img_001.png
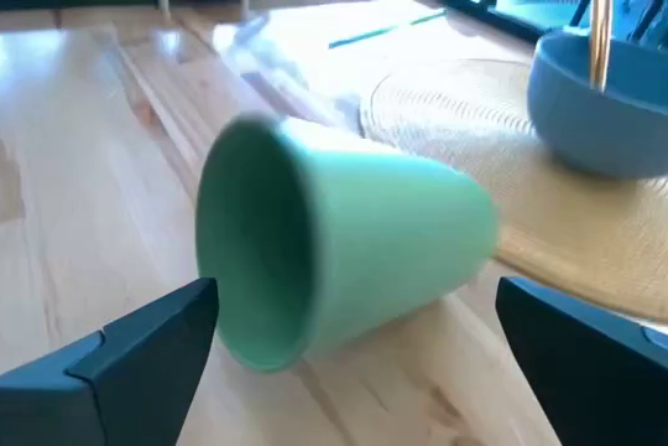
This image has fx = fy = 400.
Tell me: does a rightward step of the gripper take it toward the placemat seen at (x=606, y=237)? yes
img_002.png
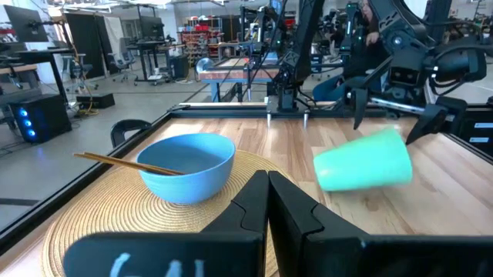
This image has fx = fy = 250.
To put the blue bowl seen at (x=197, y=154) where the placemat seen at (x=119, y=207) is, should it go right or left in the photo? left
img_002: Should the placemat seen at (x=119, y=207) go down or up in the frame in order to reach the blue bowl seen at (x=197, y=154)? up
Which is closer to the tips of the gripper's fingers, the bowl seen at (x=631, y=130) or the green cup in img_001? the green cup
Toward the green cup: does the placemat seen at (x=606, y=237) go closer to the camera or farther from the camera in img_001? closer
